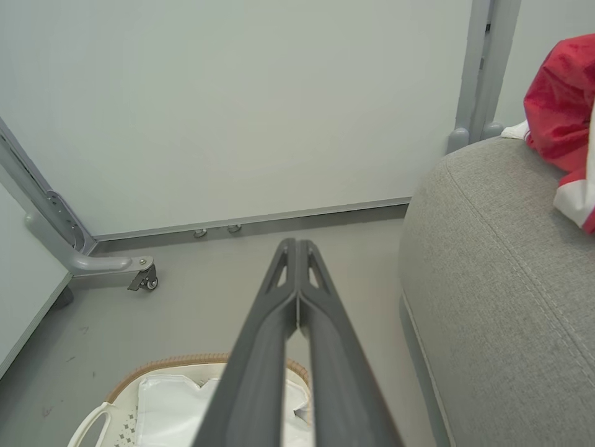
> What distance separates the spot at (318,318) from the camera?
The distance from the camera to the spot at (318,318) is 74 mm.
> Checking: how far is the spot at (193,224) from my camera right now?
The range from the camera to the spot at (193,224) is 810 mm.
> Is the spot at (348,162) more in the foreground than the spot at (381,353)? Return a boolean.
False
